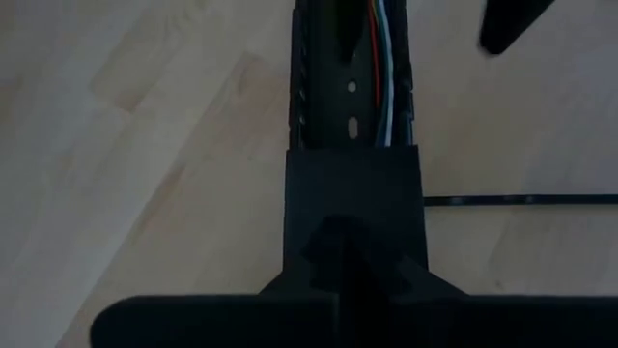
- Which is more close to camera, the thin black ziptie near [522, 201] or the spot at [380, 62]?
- the spot at [380, 62]
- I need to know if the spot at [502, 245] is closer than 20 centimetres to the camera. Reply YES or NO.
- YES
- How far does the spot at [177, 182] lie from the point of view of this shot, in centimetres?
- about 17.1 centimetres
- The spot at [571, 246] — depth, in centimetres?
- about 13.9 centimetres
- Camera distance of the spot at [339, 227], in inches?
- about 3.7 inches
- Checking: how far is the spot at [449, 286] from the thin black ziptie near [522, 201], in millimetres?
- about 111 millimetres
